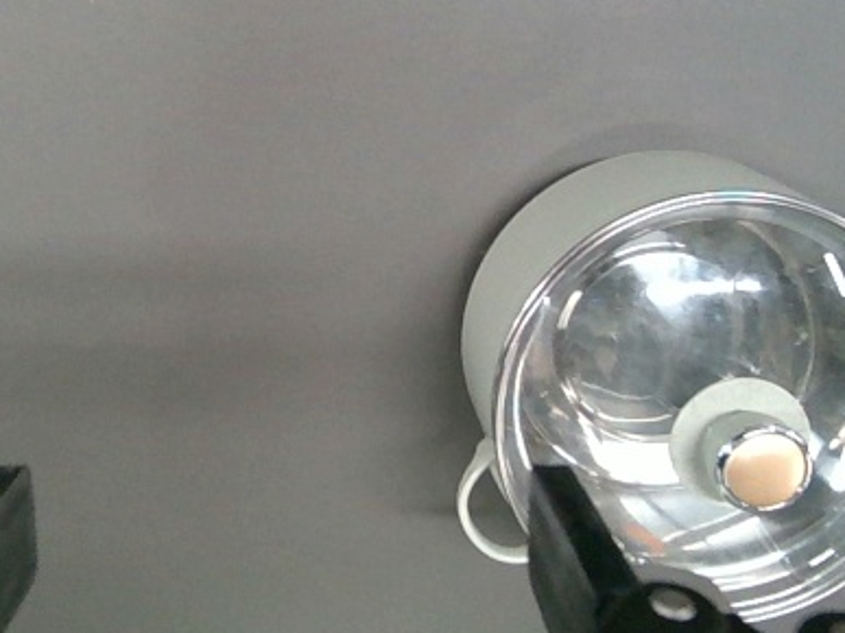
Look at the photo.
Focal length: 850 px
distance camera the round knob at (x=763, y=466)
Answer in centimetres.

approximately 39cm

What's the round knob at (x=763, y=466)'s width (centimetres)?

approximately 4cm

